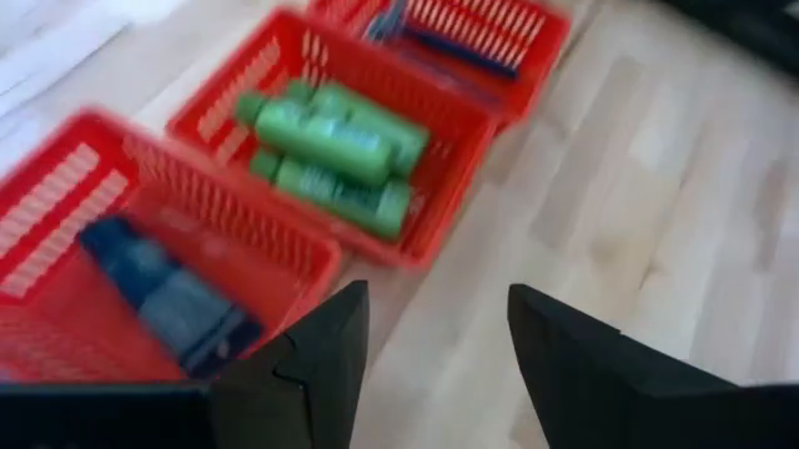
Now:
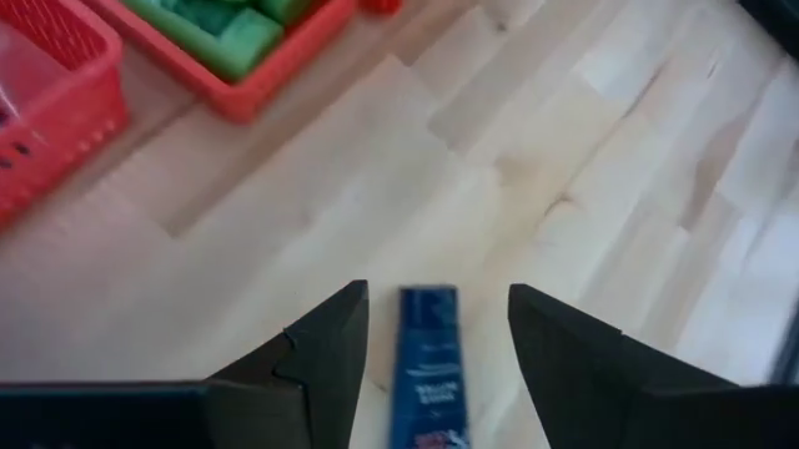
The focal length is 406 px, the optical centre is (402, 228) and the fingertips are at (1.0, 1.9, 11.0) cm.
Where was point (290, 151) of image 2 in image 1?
[431, 281]
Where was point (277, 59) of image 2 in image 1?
[431, 224]
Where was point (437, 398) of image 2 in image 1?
out of view
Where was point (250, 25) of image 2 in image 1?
[393, 194]
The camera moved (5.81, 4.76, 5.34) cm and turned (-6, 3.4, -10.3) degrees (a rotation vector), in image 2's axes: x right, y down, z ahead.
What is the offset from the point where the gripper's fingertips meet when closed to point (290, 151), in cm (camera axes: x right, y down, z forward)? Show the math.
In image 1: (431, 281)
Lens distortion: small
Corrected for the turn = (431, 281) rotated by (6, -3.4, 10.3) degrees = (401, 240)
Disparity in x = 401 - 290 = 111 px
Pixels from centre = 401 - 402 = -1 px
Depth = (focal length * move right - pixels from centre * move ahead) / disparity = (406 * 5.81 - (-1) * 5.34) / 111 = (2358.86 - (-5.34)) / 111 = 2364.2 / 111 = 21.3 cm
Right of the camera = (x - centre x) * depth / focal length = (290 - 402) * 21.3 / 406 = -5.9 cm
Down from the camera = (y - centre y) * depth / focal length = (151 - 228) * 21.3 / 406 = -4.0 cm
Offset = (right, down, depth) - fingertips = (-5.9, -4.0, 21.3) - (1.0, 1.9, 11.0) = (-6.9, -5.9, 10.3) cm
If I closed now, would that point be between the fingertips? no
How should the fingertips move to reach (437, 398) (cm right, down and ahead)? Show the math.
In image 1: out of view, so can't triangulate
Depth by eye ~ 18.5 cm
Right of the camera = (x - centre x) * depth / focal length = (437 - 402) * 18.5 / 406 = 1.6 cm
Down from the camera = (y - centre y) * depth / focal length = (398 - 228) * 18.5 / 406 = 7.7 cm
Offset = (right, down, depth) - fingertips = (1.6, 7.7, 18.5) - (1.0, 1.9, 11.0) = (0.6, 5.8, 7.5) cm
If I closed now, would that point be between the fingertips? no
